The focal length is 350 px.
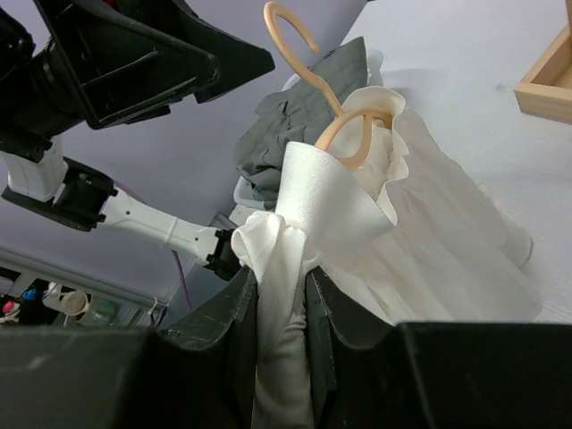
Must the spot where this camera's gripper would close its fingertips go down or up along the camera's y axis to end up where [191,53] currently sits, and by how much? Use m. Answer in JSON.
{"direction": "up", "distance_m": 0.104}

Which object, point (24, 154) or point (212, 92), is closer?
point (212, 92)

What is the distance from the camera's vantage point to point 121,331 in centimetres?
3.6

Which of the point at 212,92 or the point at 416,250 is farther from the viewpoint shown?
the point at 212,92

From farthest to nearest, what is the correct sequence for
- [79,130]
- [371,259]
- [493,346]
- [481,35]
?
[79,130]
[481,35]
[371,259]
[493,346]

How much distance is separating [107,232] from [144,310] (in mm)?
243

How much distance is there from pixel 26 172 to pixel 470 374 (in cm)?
52.4

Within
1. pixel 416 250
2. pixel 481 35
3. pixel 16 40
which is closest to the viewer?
pixel 416 250

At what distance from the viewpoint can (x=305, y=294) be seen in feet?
0.397

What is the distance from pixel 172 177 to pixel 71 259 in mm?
293

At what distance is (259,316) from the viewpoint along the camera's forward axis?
0.119 metres

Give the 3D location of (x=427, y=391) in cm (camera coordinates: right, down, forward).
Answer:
(1.3, 1.6, 3.1)

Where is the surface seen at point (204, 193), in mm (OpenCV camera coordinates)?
(-210, -52, 924)

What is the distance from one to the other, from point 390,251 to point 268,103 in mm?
560

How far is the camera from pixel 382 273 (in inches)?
7.31

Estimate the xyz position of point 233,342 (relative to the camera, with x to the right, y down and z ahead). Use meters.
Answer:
(-0.011, 0.028, 0.077)

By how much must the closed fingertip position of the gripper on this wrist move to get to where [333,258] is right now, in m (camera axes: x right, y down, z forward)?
(0.025, 0.001, 0.005)

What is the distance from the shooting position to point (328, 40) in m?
0.987

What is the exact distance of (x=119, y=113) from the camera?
20.7 cm

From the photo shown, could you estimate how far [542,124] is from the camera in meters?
0.497

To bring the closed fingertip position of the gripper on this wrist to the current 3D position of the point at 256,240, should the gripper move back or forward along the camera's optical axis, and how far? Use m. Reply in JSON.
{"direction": "back", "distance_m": 0.020}

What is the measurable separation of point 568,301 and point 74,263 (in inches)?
35.18

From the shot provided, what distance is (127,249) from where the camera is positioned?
2.806 ft

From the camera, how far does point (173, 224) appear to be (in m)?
0.606

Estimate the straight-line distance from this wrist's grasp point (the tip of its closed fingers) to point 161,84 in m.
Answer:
0.123

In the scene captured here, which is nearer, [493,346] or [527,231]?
[493,346]
